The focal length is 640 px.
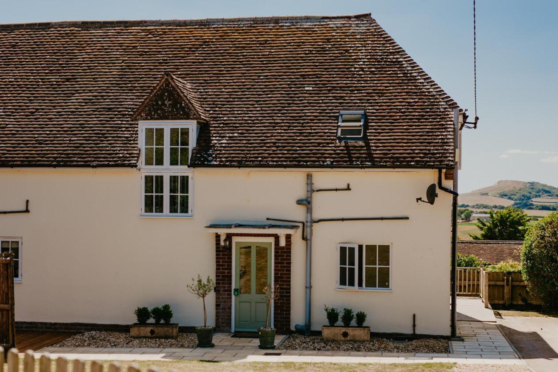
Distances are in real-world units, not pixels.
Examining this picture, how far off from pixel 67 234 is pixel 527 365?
12.1m

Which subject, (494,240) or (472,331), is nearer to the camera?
(472,331)

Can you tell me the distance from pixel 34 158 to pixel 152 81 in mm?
4205

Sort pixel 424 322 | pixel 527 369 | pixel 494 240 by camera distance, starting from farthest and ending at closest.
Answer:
1. pixel 494 240
2. pixel 424 322
3. pixel 527 369

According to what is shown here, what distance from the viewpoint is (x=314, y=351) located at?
1468 centimetres

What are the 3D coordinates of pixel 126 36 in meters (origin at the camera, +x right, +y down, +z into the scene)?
(-5.14, -5.02, 21.59)

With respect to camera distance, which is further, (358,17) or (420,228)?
(358,17)

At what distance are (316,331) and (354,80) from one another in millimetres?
7243

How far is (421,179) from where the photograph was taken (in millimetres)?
16389

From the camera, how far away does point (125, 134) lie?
58.9 ft

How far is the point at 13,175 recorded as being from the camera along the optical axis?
17945 millimetres

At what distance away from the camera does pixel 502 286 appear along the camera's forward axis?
2582cm

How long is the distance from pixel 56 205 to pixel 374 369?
1016 cm

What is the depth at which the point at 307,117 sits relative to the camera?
1787 centimetres

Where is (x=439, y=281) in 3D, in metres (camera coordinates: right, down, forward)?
(4.06, 2.43, 16.17)

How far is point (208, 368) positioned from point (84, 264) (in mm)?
6889

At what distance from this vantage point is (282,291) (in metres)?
16.7

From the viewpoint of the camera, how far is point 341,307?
1660cm

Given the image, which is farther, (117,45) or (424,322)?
(117,45)

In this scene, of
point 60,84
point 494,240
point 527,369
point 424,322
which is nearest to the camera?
point 527,369

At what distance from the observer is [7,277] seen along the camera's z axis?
494 inches

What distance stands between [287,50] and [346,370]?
11223 mm

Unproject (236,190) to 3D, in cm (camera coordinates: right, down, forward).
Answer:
(-115, 11, 1721)
